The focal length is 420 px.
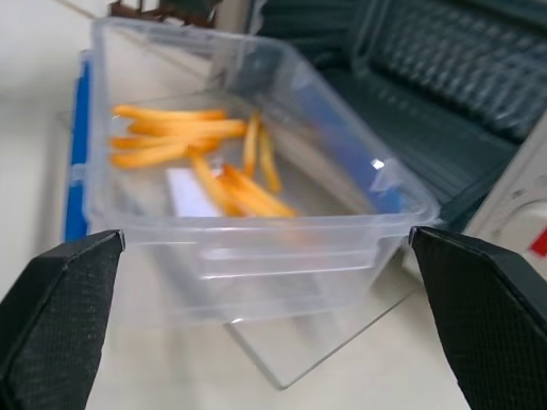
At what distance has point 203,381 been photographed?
19.6 cm

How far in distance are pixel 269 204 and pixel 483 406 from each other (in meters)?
0.189

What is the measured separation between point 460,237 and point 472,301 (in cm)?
1.7

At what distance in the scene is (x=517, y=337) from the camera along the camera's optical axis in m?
0.066

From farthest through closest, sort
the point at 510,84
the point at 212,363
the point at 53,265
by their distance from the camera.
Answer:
the point at 510,84 > the point at 212,363 > the point at 53,265

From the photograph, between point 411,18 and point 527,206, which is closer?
point 527,206

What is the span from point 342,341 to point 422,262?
5.57 inches

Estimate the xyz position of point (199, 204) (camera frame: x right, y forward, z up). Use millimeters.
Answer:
(-45, 253, 0)

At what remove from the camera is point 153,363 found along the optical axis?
0.198m

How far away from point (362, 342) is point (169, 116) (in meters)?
0.192

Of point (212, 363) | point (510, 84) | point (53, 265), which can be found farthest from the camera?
point (510, 84)

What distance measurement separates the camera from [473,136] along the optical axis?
0.422m

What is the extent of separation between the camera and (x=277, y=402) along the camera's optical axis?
7.67 inches

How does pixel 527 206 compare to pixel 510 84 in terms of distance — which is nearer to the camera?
pixel 527 206

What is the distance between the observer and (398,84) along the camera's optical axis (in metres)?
0.464

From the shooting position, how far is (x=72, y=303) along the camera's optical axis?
0.231ft

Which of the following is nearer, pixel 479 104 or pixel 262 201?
pixel 262 201

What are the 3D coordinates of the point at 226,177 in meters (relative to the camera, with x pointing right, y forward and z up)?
(-0.029, 0.262, 0.017)

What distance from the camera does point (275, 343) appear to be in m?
0.221

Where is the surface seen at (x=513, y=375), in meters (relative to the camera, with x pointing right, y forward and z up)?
(0.037, 0.066, -0.027)

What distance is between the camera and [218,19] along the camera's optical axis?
0.357 meters

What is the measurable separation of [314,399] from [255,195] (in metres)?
0.118
